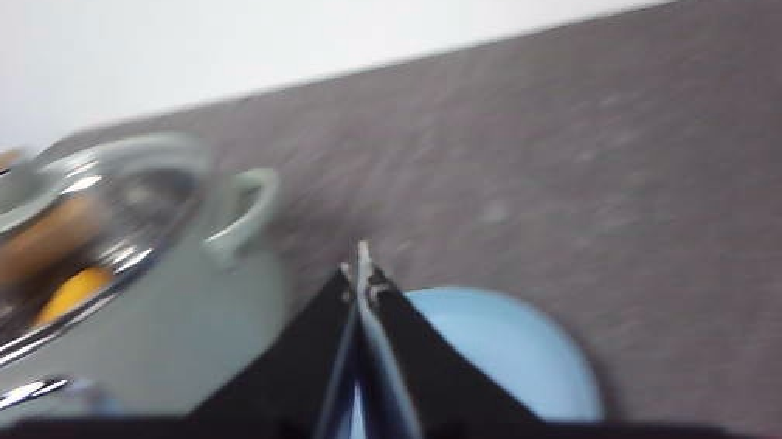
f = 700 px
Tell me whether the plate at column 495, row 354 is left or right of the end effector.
Easy: right.
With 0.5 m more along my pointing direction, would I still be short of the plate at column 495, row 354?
no
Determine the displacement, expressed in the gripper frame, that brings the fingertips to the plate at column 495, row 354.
Go 0.079 m right, 0.185 m down and 0.218 m forward.
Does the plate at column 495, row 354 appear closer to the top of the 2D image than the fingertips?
No.
